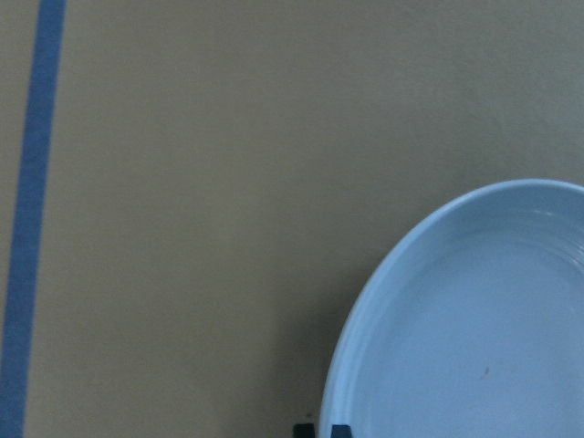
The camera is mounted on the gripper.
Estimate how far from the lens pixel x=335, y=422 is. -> 6.4 inches
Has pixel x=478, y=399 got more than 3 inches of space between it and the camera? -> yes
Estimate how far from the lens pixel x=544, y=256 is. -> 8.0 inches
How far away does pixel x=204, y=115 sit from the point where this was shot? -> 7.3 inches
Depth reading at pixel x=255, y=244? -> 7.3 inches
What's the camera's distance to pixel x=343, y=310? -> 7.6 inches
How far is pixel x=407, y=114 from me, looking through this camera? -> 8.2 inches
